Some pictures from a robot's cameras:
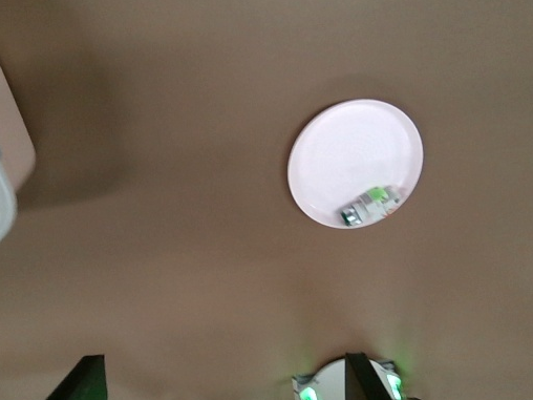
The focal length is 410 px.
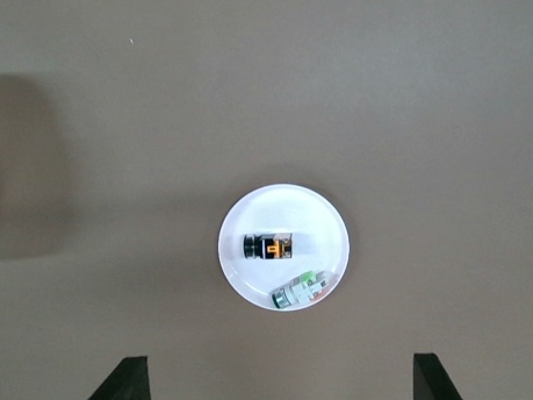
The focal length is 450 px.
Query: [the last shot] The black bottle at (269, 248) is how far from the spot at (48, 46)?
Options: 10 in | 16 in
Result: 16 in
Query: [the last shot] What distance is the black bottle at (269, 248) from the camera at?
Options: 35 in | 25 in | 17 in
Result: 25 in
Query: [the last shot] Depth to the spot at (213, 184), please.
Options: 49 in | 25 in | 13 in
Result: 25 in
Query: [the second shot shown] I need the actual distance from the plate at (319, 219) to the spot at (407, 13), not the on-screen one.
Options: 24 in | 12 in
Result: 12 in
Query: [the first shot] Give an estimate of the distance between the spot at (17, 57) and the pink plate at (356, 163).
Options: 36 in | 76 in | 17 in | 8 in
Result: 17 in
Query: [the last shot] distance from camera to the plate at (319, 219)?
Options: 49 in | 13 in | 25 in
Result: 25 in
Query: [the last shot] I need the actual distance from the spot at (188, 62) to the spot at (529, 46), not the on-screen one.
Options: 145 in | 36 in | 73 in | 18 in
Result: 18 in
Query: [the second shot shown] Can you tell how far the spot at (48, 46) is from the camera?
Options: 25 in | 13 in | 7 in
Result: 25 in
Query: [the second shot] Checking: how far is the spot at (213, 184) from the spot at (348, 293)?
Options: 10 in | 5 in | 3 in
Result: 10 in
